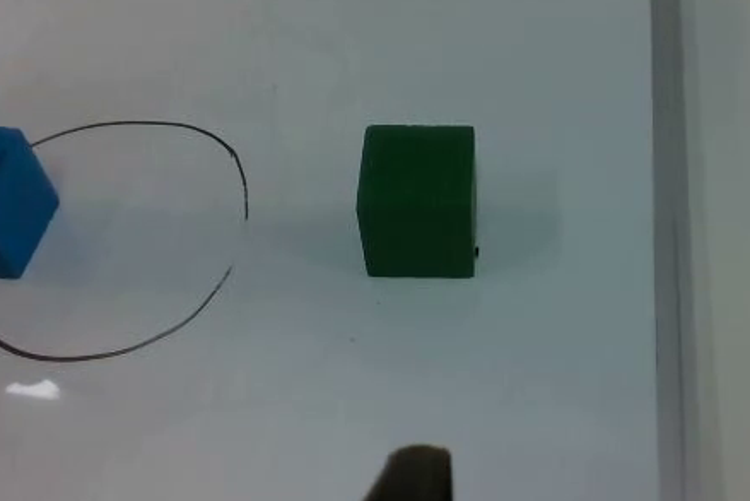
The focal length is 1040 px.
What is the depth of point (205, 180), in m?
0.515
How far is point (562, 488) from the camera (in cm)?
40.4
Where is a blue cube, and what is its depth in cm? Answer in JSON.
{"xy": [5, 200], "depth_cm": 44.9}
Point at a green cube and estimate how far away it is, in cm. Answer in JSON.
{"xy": [416, 192], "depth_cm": 43.6}
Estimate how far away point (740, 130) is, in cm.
53.3
